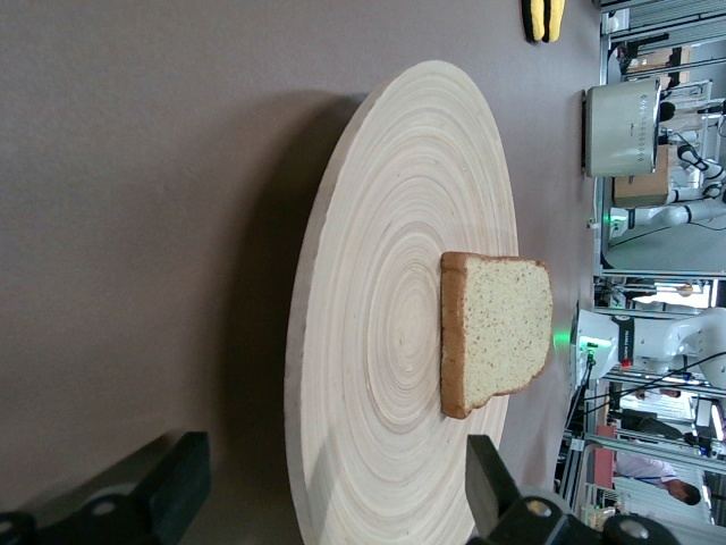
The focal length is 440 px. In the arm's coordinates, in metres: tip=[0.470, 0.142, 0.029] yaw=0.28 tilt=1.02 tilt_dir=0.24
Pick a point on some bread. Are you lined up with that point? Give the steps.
Bread: pixel (495, 298)
Where the gripper would land, going straight down: (320, 438)
Offset right in the picture ≈ 0.198 m
Offset up in the picture ≈ 0.025 m
Picture right, in the arm's axes = (cos(yaw), sin(yaw)) = (cos(0.28), sin(0.28)) = (0.961, 0.276)
Picture up, in the arm's axes = (-sin(yaw), cos(yaw)) = (-0.276, 0.961)
Move = offset right × picture right + offset up × picture up = 0.198 × (0.961, 0.276) + 0.025 × (-0.276, 0.961) = (0.183, 0.079) m
Goal = tip + move = (0.470, 0.142) + (0.183, 0.079) = (0.653, 0.221) m
Length of the move = √(0.183² + 0.079²) = 0.199 m
Lined up (within 0.02 m)? 0.199 ≥ 0.02, so no
